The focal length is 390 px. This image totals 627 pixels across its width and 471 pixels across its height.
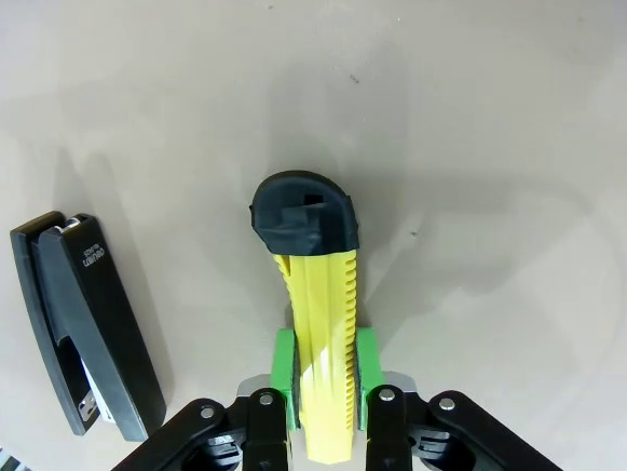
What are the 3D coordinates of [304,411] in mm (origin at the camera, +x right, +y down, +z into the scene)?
(-4, 69, 144)

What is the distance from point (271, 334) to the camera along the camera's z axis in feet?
0.533

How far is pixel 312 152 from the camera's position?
137 mm

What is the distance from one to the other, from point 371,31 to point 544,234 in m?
0.099

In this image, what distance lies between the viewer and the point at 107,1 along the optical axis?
0.128 m

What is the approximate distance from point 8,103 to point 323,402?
0.678 ft

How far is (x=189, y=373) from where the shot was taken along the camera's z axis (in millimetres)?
176

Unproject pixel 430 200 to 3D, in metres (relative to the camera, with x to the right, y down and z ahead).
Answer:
(0.042, -0.013, 0.136)

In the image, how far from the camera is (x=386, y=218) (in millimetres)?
141

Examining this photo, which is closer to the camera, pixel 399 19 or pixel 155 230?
pixel 399 19

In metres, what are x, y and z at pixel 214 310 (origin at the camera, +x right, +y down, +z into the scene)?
(-0.043, 0.032, 0.163)

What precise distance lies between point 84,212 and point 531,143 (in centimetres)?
18.8

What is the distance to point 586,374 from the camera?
148mm

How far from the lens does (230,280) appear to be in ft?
0.516

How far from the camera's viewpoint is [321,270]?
0.406 feet

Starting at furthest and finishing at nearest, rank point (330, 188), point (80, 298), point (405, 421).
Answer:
point (80, 298)
point (330, 188)
point (405, 421)

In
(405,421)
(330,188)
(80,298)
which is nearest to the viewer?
(405,421)

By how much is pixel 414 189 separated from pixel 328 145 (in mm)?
34

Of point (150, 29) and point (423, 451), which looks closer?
point (423, 451)

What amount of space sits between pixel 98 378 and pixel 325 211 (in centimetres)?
13.1

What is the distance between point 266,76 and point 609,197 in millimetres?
141

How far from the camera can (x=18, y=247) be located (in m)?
0.134

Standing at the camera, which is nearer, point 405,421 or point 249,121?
point 405,421
